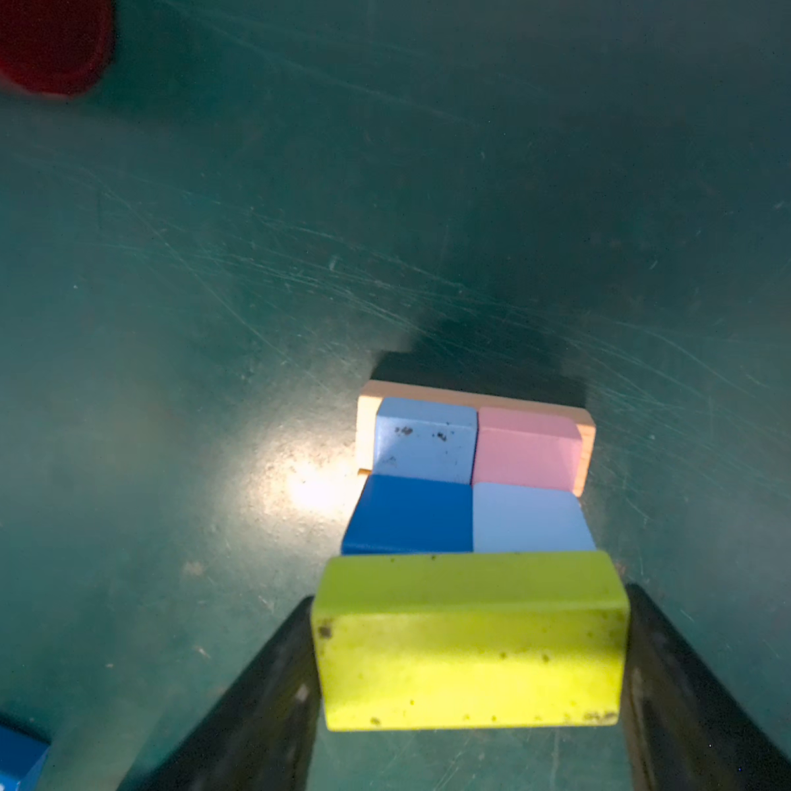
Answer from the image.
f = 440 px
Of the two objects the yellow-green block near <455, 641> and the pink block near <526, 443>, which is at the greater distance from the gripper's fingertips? the pink block
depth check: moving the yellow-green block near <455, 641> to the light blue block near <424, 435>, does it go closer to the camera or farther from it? farther
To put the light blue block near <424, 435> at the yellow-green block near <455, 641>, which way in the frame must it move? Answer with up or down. down
